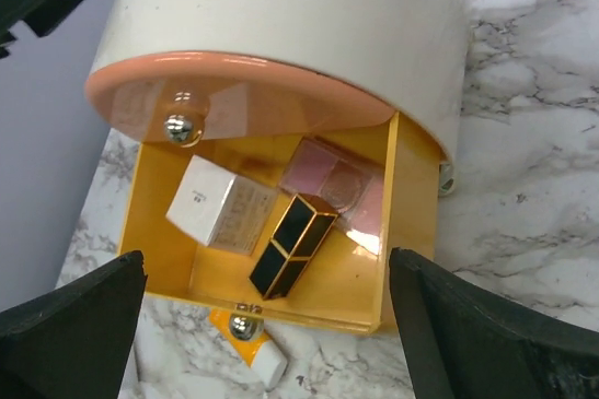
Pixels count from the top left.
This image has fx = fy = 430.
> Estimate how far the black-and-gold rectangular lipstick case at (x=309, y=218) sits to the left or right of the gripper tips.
right by 0.9 inches
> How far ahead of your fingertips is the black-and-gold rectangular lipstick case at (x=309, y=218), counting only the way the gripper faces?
~3.5 inches
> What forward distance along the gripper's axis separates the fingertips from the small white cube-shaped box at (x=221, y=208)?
~4.3 inches
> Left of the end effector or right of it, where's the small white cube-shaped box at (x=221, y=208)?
left
